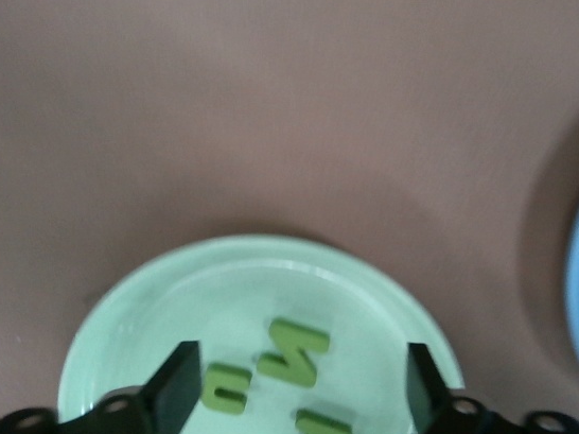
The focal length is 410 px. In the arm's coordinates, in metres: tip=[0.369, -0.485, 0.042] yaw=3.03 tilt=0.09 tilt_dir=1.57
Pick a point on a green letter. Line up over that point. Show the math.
Green letter: pixel (294, 339)
Spot straight below the gripper: (307, 324)
Error right in the picture ~ -0.006 m
Error up in the picture ~ -0.007 m
Picture right, in the arm's axes = (cos(yaw), sin(yaw)) = (cos(3.03), sin(3.03)) = (-0.994, 0.111)
Picture up, in the arm's axes = (-sin(yaw), cos(yaw)) = (-0.111, -0.994)
Move = error right * picture right + error up * picture up = -0.006 * (-0.994, 0.111) + (-0.007) * (-0.111, -0.994) = (0.007, 0.006) m
Goal = tip + move = (0.369, -0.485) + (0.007, 0.006) = (0.376, -0.479) m
Length of the move = sqrt(0.007**2 + 0.006**2) = 0.009 m
Lined up before moving (within 0.02 m)? 0.009 < 0.02, so yes
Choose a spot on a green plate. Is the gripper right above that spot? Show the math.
Green plate: pixel (217, 293)
Spot straight below the gripper: (307, 324)
Error right in the picture ~ -0.045 m
Error up in the picture ~ 0.016 m
Picture right, in the arm's axes = (cos(yaw), sin(yaw)) = (cos(3.03), sin(3.03)) = (-0.994, 0.111)
Picture up, in the arm's axes = (-sin(yaw), cos(yaw)) = (-0.111, -0.994)
Move = error right * picture right + error up * picture up = -0.045 * (-0.994, 0.111) + 0.016 * (-0.111, -0.994) = (0.043, -0.021) m
Goal = tip + move = (0.369, -0.485) + (0.043, -0.021) = (0.412, -0.506) m
Length of the move = sqrt(0.043**2 + (-0.021)**2) = 0.048 m
Lined up (within 0.02 m)? 0.048 >= 0.02, so no
